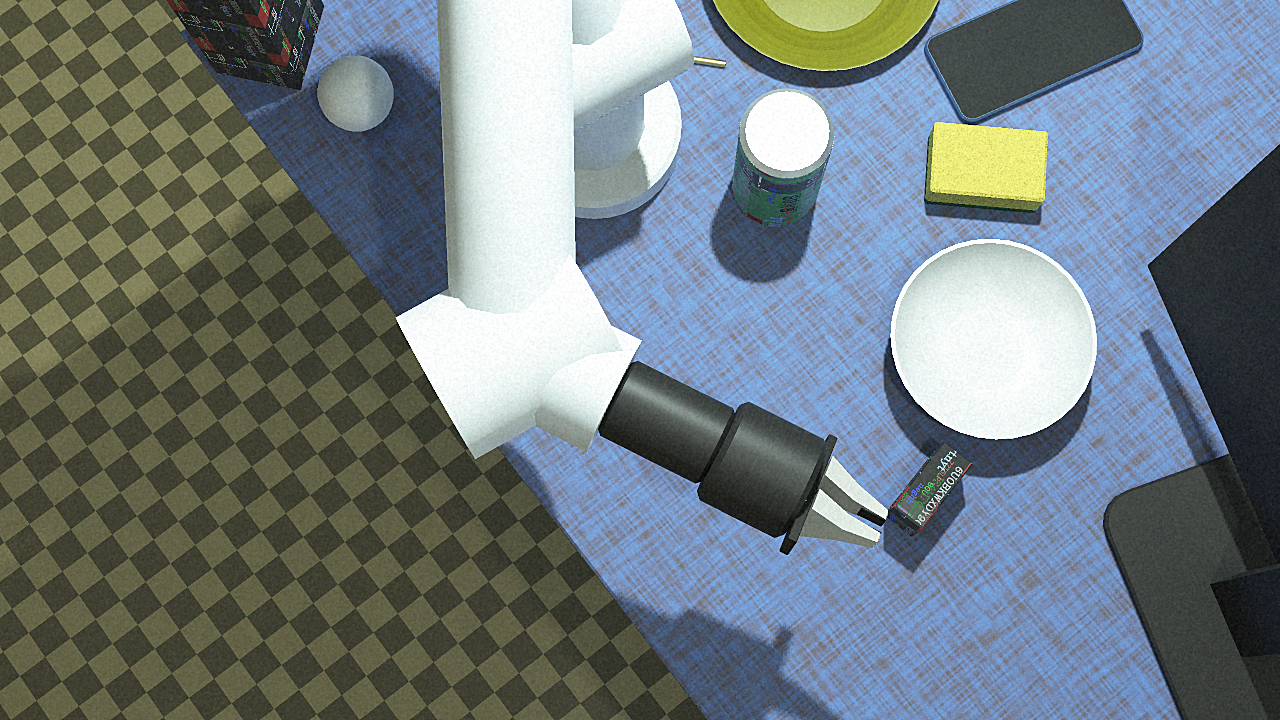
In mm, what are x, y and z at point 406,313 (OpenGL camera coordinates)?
(-142, 28, -984)

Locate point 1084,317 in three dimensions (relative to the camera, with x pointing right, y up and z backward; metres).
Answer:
(0.323, 0.031, -1.176)

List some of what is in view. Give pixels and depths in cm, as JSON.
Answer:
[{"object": "ball", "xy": [355, 93], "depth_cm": 120.2}, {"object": "bowl", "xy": [993, 339], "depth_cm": 120.8}]

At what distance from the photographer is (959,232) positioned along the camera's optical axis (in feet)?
4.037

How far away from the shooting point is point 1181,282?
1.097 metres

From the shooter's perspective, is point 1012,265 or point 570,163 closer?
point 570,163

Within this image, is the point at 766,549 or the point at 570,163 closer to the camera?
the point at 570,163

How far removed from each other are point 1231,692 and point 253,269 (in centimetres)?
145.9

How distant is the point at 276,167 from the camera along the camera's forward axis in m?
2.229

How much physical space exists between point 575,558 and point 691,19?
3.276ft

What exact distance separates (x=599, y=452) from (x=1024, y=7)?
1.574ft

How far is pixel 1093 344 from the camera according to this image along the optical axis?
1168 millimetres

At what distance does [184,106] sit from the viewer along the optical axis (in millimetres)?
2249

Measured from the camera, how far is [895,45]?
48.78 inches

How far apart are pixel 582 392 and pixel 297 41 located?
434 mm

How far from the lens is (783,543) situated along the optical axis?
0.970 meters

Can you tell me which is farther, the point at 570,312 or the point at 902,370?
the point at 902,370

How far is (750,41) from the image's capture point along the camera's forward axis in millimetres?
1241
